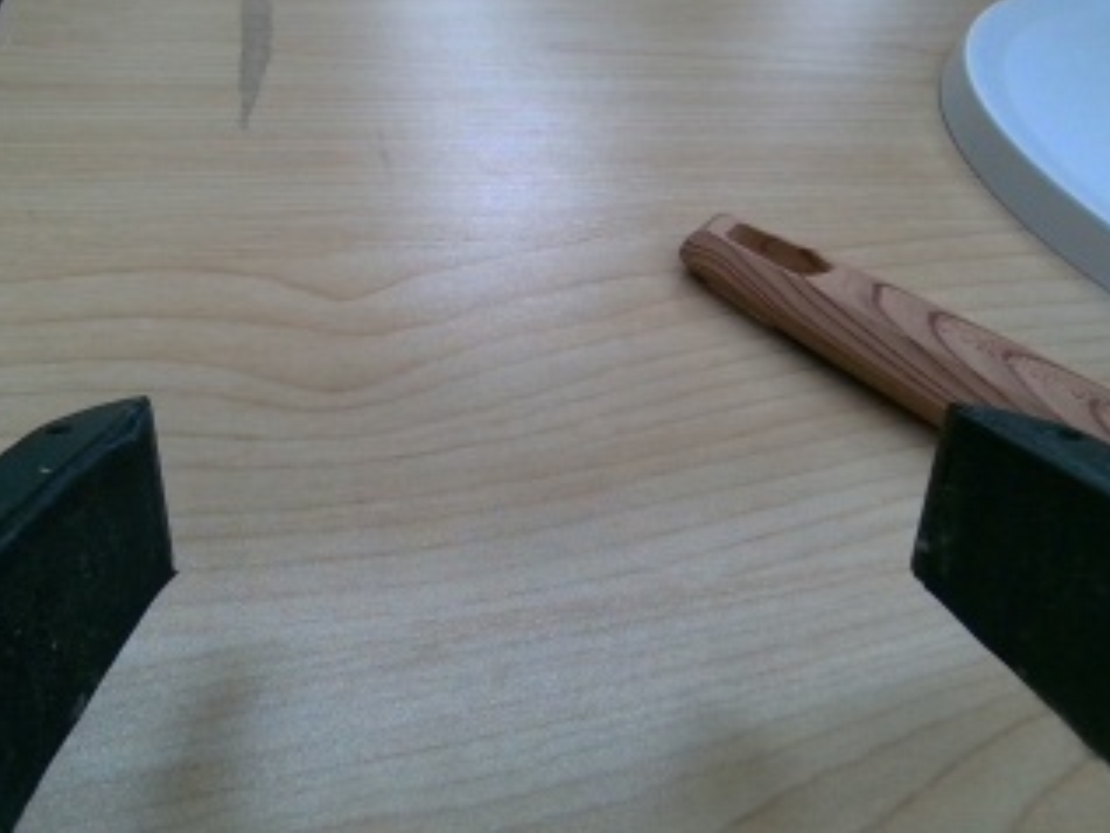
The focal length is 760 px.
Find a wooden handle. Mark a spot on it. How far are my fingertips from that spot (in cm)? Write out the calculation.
Where the fingertips would meet: pixel (531, 457), depth ≈ 11.2 cm
Wooden handle: pixel (908, 348), depth ≈ 14.1 cm
Forward = object depth - fingertip depth = 14.1 - 11.2 = 2.9 cm
Right of the fingertips ≈ 7.3 cm
Down from the fingertips ≈ -1.9 cm
Distance = sqrt(forward^2 + right^2 + down^2) = sqrt(2.9^2 + 7.3^2 + (-1.9)^2) = 8.1 cm
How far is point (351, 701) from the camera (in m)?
0.11
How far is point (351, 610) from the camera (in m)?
0.12
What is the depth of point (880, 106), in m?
0.23
